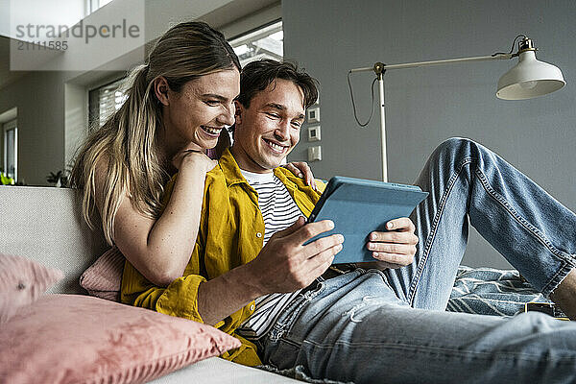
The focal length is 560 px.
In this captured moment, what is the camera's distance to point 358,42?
132 inches

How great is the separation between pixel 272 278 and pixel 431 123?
86.6 inches

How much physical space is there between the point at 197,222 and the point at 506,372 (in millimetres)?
657

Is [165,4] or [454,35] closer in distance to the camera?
[454,35]

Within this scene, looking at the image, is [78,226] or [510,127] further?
[510,127]

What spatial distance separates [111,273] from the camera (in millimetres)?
1176

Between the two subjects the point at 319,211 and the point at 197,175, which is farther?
the point at 197,175

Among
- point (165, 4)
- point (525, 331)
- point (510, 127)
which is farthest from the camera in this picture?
point (165, 4)

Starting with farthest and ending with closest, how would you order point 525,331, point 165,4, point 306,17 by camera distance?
point 165,4, point 306,17, point 525,331

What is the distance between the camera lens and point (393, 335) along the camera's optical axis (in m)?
0.86

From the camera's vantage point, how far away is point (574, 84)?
2.52m

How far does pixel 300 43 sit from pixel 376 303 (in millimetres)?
2904

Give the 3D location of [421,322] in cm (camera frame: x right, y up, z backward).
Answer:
(21, -20, -86)

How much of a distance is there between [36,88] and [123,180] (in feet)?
19.3

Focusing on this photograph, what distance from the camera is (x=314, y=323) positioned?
1.03 m

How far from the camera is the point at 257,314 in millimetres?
1143

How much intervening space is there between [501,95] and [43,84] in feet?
17.7

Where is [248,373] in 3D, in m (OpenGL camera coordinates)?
(-0.06, -0.26, -0.82)

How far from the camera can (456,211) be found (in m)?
1.23

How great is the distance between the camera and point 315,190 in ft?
4.91

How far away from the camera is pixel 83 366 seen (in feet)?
2.17

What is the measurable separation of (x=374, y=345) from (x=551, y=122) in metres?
2.09

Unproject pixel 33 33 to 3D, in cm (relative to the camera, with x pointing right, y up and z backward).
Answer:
(-245, 152, -538)
